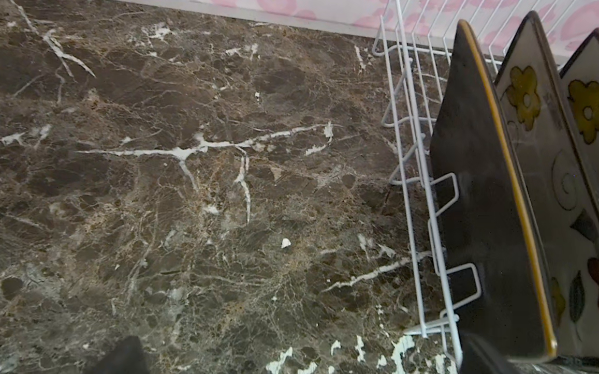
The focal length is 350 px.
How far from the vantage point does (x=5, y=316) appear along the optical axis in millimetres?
292

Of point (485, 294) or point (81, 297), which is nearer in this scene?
point (485, 294)

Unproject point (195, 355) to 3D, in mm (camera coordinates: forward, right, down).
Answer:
(310, -88, 133)

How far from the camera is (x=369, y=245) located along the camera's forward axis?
1.250 ft

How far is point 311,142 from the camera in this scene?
411 millimetres

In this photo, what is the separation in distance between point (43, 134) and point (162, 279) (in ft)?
0.609

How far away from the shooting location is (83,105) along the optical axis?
0.367 m

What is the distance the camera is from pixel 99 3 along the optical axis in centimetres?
41.9

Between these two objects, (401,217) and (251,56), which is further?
(251,56)

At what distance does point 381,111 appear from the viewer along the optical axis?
1.479 ft

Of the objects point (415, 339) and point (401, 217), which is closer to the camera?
point (415, 339)

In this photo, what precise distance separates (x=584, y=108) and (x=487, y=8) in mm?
317

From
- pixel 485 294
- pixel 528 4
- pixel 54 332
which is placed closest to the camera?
pixel 485 294

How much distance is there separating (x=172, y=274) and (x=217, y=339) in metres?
0.067

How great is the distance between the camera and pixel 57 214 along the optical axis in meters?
0.325

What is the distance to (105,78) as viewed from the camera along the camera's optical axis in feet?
1.263

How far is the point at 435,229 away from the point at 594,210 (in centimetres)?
10.0

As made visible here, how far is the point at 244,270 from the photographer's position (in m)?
0.342

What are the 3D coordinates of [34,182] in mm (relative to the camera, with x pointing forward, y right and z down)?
(331, -249, -5)

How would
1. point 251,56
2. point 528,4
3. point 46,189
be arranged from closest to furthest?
point 46,189 → point 251,56 → point 528,4

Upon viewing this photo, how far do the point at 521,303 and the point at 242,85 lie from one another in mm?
343

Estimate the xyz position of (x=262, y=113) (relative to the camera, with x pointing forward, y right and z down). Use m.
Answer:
(0.410, -0.044, -0.083)

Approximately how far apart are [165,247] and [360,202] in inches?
8.19
